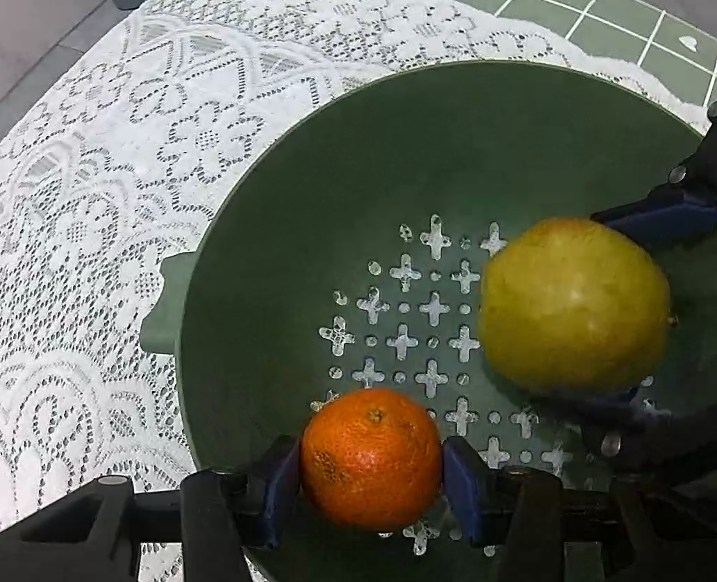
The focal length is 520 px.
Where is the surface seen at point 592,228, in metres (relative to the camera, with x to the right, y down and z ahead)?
(0.078, -0.022, 0.161)

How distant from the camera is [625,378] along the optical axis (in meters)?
0.15

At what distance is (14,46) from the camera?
106.2 centimetres

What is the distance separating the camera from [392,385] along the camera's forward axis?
216 millimetres

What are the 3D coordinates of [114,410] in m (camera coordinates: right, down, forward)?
(-0.121, 0.057, 0.232)

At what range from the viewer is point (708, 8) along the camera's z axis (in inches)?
35.13

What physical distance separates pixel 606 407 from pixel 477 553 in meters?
0.08

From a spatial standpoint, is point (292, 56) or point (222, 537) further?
point (292, 56)

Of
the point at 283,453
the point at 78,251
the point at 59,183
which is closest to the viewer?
the point at 283,453

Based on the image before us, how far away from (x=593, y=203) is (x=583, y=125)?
0.04 meters

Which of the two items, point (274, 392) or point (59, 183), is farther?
point (59, 183)

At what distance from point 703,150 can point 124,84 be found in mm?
370

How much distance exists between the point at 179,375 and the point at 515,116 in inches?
6.07

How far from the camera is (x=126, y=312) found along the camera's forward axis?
254 millimetres

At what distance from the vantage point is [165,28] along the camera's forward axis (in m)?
0.36

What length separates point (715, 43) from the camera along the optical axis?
0.919 ft

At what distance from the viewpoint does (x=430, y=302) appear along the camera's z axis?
0.23m

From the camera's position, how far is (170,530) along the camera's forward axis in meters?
0.09

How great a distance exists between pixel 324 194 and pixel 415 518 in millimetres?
120

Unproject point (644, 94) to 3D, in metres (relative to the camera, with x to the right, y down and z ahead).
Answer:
(0.171, -0.123, 0.265)

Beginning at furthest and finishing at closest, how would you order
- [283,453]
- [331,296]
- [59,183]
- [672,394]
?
1. [59,183]
2. [331,296]
3. [672,394]
4. [283,453]

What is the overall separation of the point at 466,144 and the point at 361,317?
0.285 ft

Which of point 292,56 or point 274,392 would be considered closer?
point 274,392
